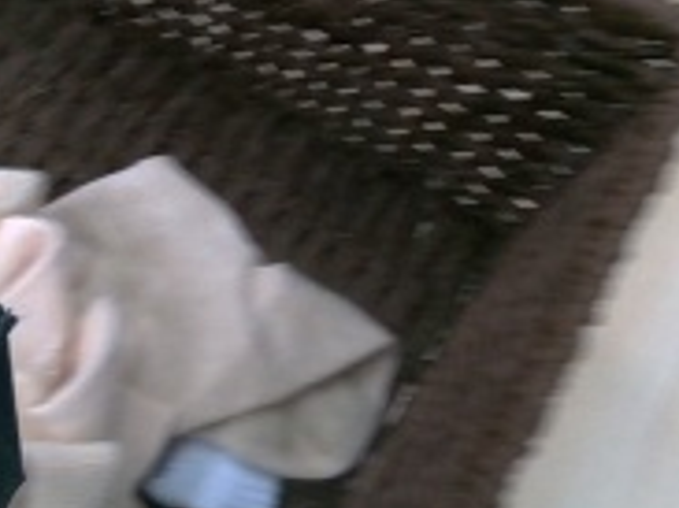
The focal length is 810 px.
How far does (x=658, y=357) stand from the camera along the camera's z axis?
291 millimetres

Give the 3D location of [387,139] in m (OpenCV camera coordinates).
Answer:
(0.015, -0.038, 0.272)

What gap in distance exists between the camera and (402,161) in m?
0.277

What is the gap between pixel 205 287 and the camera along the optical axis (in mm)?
232

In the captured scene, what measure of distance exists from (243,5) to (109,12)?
6.7 centimetres

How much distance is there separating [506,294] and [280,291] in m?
0.066

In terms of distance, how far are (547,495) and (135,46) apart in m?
0.213

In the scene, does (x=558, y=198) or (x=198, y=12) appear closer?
(x=558, y=198)

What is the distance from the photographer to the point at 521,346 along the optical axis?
0.169 metres

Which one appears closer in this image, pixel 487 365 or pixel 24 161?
pixel 487 365

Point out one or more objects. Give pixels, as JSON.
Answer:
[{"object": "crumpled peach cloth", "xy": [124, 305]}]

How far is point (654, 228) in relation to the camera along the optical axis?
1.031 ft

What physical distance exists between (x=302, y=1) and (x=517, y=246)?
0.096m

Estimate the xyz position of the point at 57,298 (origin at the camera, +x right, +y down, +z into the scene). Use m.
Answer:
(-0.068, 0.011, 0.188)

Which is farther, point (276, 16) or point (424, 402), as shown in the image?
point (276, 16)

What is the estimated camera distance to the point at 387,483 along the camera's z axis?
200 mm

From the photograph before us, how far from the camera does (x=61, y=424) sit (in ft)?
0.584

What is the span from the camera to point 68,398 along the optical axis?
0.595 ft
